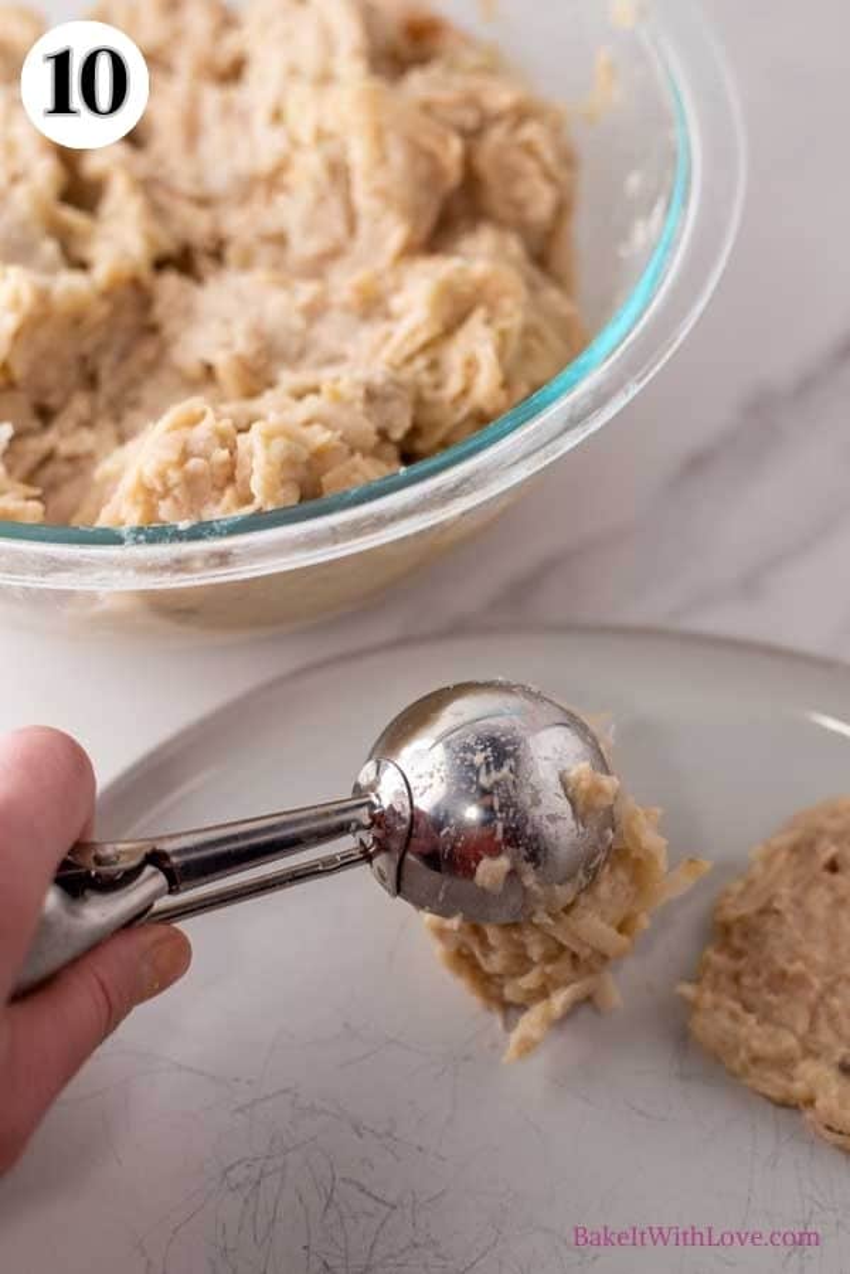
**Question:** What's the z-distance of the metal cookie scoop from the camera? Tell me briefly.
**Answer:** Estimated at 452 mm.

